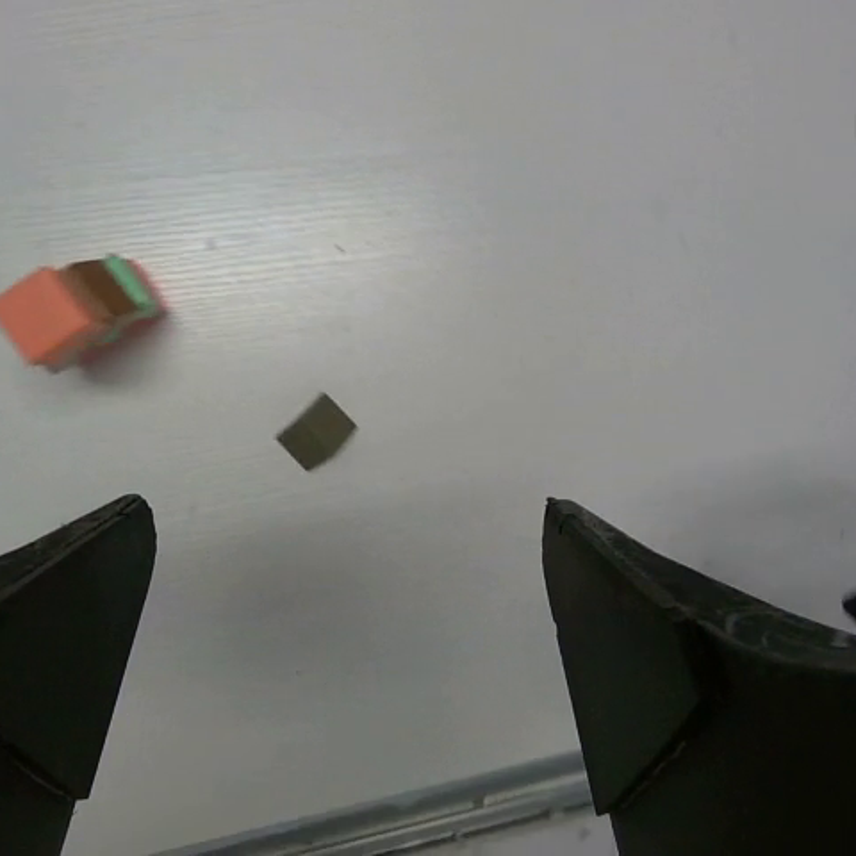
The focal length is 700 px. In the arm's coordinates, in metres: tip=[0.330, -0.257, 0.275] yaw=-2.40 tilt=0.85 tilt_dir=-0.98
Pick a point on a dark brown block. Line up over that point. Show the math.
Dark brown block: at (321, 428)
Going straight down, the gripper lands at: (285, 443)
Error right in the picture ~ 0.021 m
Error up in the picture ~ 0.009 m
Picture right, in the arm's axes = (cos(yaw), sin(yaw)) = (cos(-2.40), sin(-2.40)) = (-0.737, -0.675)
Picture up, in the arm's axes = (-sin(yaw), cos(yaw)) = (0.675, -0.737)
Move = error right * picture right + error up * picture up = 0.021 * (-0.737, -0.675) + 0.009 * (0.675, -0.737) = (-0.009, -0.021) m
Target = tip + move = (0.330, -0.257) + (-0.009, -0.021) = (0.321, -0.278) m
Distance to move = sqrt((-0.009)**2 + (-0.021)**2) = 0.023 m
Lined up already (within 0.02 m)? 0.023 >= 0.02, so no
